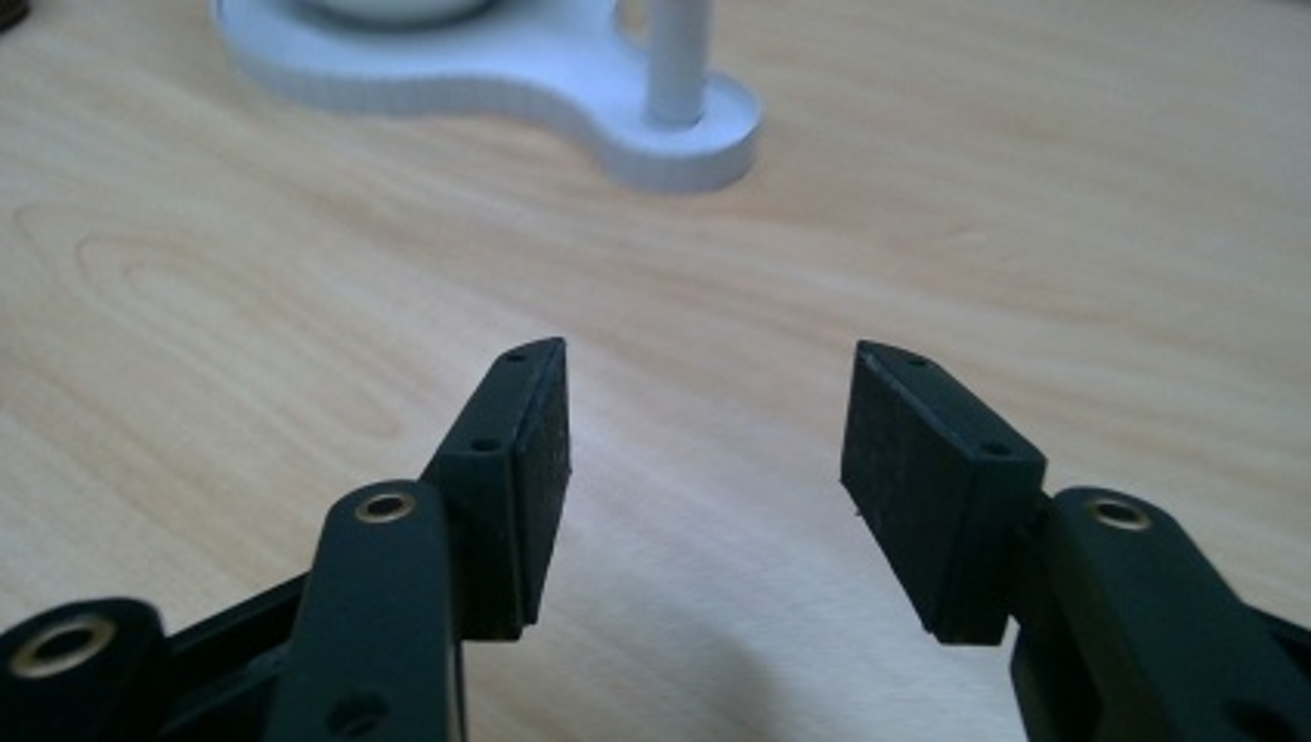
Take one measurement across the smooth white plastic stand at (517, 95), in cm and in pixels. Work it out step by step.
Actual span ≈ 17.2 cm
Edge pixels: (282, 95), (749, 95)
Span in the image = 749 − 282 = 467 px
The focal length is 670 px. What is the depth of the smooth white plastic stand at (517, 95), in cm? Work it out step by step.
Distance = focal length × actual span / span in the image = 670 × 17.2 / 467 = 24.7 cm
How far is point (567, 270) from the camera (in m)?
0.20
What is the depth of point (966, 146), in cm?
25.1
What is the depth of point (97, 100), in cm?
24.4
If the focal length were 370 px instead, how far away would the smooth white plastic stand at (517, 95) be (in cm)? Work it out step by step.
Distance = focal length × actual span / span in the image = 370 × 17.2 / 467 = 13.6 cm
